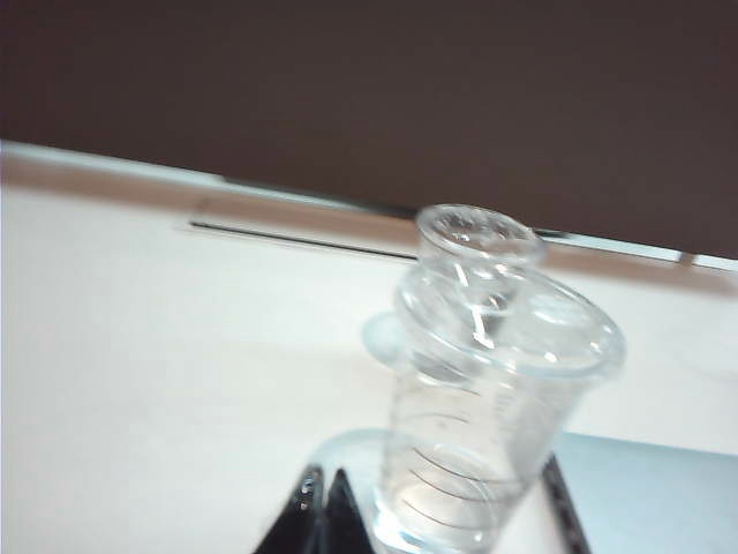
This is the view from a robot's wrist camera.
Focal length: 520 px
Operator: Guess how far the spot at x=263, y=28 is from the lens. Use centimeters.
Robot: 59 cm.
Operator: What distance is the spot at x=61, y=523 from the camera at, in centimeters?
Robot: 25 cm.
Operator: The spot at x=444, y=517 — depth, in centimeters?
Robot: 23 cm.
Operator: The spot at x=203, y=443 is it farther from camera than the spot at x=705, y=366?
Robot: No.
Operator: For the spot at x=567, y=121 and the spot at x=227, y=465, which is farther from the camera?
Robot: The spot at x=567, y=121.
